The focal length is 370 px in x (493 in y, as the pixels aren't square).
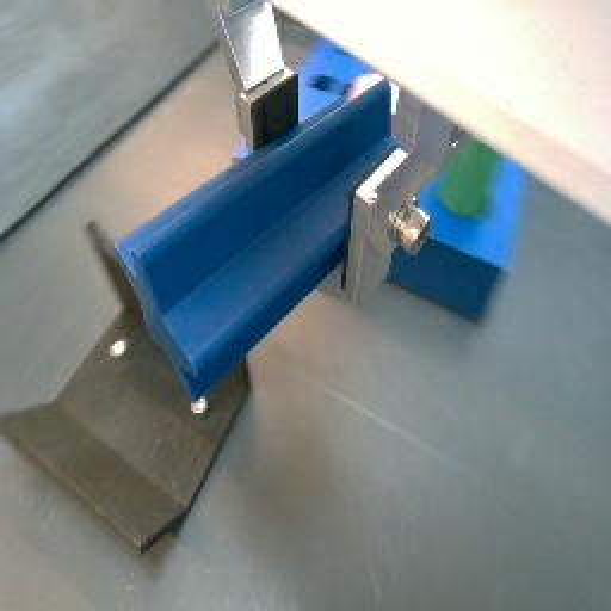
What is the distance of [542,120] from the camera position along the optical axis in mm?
53

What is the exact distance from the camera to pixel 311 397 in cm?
27.0

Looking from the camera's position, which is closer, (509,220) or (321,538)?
(321,538)

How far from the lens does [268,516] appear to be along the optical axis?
0.233m

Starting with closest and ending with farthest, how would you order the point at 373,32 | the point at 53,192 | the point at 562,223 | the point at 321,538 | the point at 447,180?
the point at 373,32
the point at 321,538
the point at 447,180
the point at 562,223
the point at 53,192

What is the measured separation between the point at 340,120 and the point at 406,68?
0.219 ft

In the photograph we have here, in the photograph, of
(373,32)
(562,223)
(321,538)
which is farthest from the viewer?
(562,223)

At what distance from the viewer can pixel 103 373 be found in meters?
0.274

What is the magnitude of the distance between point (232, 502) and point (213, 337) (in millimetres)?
166

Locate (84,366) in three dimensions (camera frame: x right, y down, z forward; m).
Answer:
(-0.160, 0.034, 0.276)

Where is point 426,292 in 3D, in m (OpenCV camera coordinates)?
(0.105, -0.008, 0.307)

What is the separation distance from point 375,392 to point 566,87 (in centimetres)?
23.2

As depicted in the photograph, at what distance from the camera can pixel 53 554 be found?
0.224 metres

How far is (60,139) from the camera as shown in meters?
0.383

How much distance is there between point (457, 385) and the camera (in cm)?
27.3

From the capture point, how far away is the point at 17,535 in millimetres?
229

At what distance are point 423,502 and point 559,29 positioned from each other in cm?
22.5

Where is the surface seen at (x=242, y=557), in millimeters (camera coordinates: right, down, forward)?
(-34, 113, 222)

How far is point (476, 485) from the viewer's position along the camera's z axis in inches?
9.43

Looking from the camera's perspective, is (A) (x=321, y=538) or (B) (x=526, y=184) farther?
(B) (x=526, y=184)

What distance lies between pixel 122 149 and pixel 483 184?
0.367 m

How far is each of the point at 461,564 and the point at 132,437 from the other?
216 millimetres

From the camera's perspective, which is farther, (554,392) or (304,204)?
(554,392)
